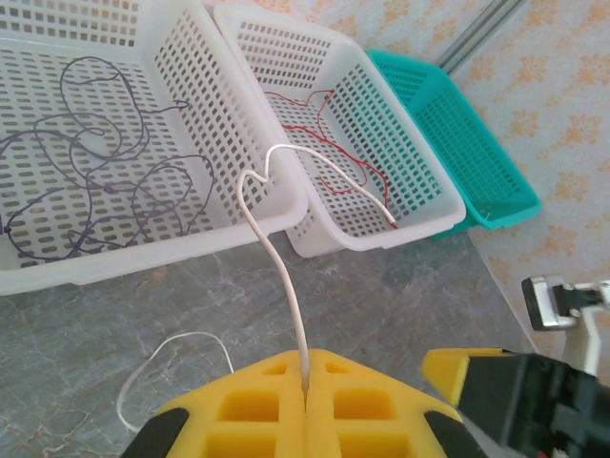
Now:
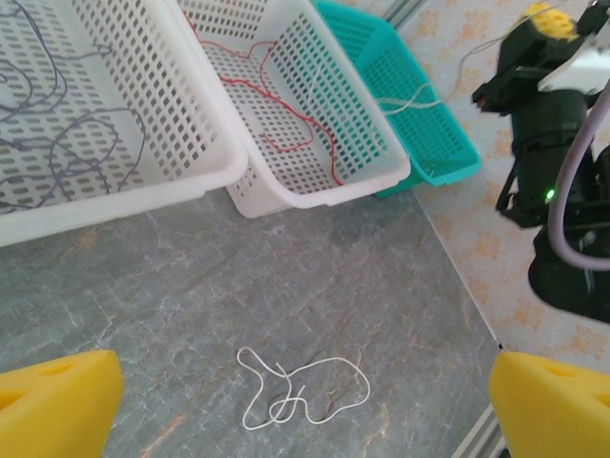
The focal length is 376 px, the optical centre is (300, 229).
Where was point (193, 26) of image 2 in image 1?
[258, 79]
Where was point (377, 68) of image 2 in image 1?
[430, 111]
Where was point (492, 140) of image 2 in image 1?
[553, 182]
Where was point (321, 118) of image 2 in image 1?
[375, 161]
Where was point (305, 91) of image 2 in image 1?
[360, 135]
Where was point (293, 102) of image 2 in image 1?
[347, 146]
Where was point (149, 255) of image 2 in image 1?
[212, 290]
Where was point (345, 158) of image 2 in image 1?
[398, 200]
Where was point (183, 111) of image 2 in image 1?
[249, 157]
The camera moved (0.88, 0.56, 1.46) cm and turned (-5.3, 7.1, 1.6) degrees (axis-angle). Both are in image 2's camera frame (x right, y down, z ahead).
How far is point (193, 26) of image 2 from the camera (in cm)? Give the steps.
Match in image 1: (258, 79)
Lens distortion: small
With the camera's turn undone = (258, 79) rotated by (5.3, -7.1, -1.6) degrees = (202, 35)
Disparity in x = 202 − 193 = 9 px, too small to triangulate
Depth ≈ 50.0 cm
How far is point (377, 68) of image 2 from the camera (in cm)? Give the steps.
Match in image 1: (430, 111)
Lens distortion: small
With the camera's turn undone = (430, 111) rotated by (5.3, -7.1, -1.6) degrees = (379, 73)
Disparity in y = 73 − 68 = 5 px, too small to triangulate
Depth ≈ 76.5 cm
